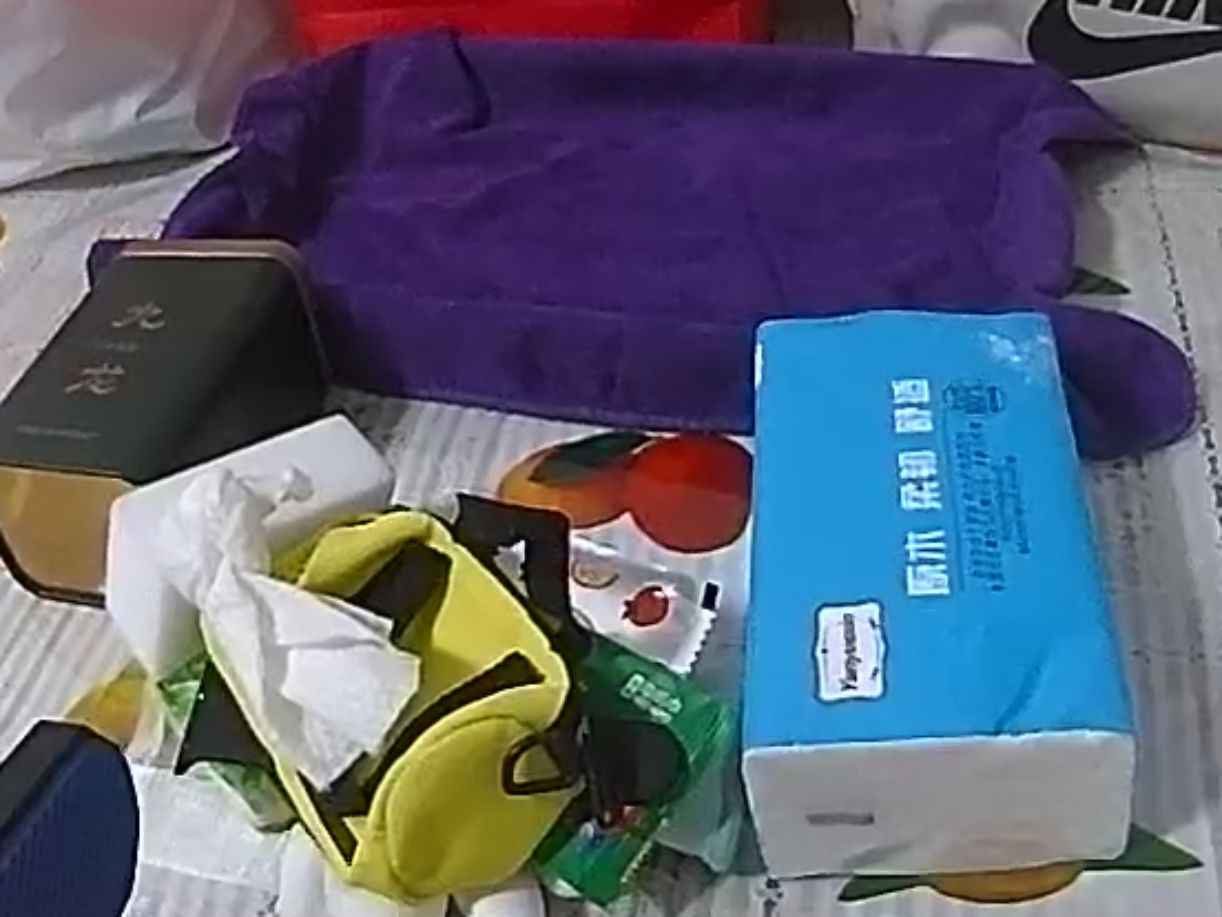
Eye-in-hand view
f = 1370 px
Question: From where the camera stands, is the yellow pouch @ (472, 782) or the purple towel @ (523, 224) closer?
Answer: the yellow pouch

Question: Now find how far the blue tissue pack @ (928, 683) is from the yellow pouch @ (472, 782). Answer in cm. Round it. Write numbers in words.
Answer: ten centimetres

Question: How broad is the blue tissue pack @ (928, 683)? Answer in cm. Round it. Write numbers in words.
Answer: eight centimetres

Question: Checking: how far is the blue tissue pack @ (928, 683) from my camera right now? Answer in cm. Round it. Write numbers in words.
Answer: twenty-nine centimetres

